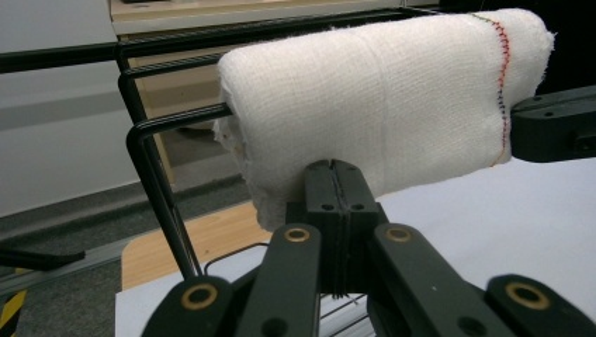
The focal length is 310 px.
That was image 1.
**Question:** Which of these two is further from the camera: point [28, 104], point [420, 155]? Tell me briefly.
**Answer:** I'd go with point [28, 104].

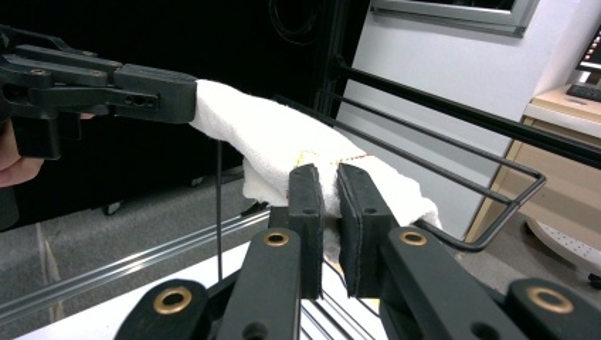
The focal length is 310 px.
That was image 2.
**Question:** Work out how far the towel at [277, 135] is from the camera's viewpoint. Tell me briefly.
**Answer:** The depth is 15.3 centimetres.

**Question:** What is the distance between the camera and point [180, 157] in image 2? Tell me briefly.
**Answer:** About 142.5 centimetres.

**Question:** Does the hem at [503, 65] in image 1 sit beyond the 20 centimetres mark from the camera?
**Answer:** No

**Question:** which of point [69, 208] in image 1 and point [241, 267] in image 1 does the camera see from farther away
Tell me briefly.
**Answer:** Point [69, 208] in image 1, it's more distant.

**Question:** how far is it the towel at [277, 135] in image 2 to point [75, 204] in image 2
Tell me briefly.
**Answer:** 141.9 centimetres

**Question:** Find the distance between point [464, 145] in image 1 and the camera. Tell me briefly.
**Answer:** It's about 13.9 centimetres away.

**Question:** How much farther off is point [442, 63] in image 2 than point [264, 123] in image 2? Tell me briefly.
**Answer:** Point [442, 63] in image 2 sits 105.1 centimetres further back.

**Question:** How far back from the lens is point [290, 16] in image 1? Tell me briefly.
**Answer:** About 125.1 centimetres from the camera.

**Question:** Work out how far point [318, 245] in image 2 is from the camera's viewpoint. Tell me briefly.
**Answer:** Looks like 7.7 centimetres.

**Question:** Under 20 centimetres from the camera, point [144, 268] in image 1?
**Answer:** No

